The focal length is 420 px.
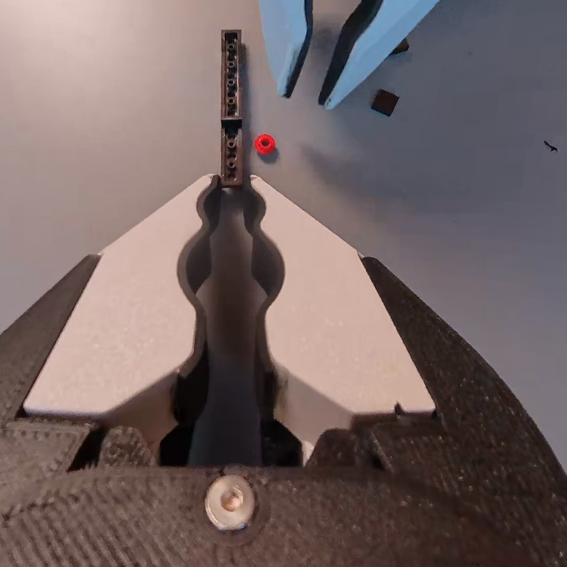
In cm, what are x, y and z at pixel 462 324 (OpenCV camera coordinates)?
(6.3, 1.2, 16.1)

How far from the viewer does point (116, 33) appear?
0.146 m

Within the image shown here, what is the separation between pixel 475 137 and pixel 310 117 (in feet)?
0.213

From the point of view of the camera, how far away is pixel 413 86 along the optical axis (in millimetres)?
162

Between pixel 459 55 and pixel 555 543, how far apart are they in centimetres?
16.7

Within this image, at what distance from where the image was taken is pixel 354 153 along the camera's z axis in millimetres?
158

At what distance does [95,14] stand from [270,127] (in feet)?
0.280

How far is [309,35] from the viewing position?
0.369 feet

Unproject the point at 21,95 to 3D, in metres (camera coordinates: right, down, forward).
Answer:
(-0.100, -0.072, 0.140)

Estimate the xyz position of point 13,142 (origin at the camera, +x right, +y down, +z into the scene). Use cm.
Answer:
(-10.1, -5.3, 13.9)

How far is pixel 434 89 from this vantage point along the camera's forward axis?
0.536ft

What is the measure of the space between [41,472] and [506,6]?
22.0cm

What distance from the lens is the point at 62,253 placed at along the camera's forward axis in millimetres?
141

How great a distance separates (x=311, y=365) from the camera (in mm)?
76

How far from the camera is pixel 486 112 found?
166 millimetres

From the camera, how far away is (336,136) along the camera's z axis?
157 mm
